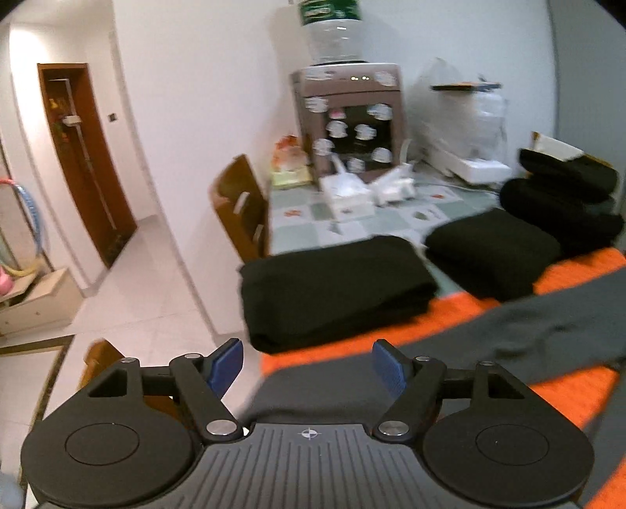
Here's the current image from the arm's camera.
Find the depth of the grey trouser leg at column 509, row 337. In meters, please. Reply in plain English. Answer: Seen from the camera, the grey trouser leg at column 509, row 337 lies at a depth of 0.313m.
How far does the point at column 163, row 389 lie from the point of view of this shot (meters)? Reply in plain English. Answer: The distance from the camera to the point at column 163, row 389 is 0.084m.
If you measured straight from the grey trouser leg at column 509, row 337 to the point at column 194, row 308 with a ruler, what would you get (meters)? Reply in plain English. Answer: From the grey trouser leg at column 509, row 337 to the point at column 194, row 308 it is 1.794m.
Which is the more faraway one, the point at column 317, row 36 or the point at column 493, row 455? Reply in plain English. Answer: Seen from the camera, of the point at column 317, row 36 and the point at column 493, row 455 the further one is the point at column 317, row 36.
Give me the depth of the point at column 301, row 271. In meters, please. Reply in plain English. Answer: The distance between the camera and the point at column 301, row 271 comes out to 0.444m.
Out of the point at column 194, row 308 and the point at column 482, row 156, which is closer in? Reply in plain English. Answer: Of the point at column 482, row 156 and the point at column 194, row 308, the one nearer the lens is the point at column 482, row 156.
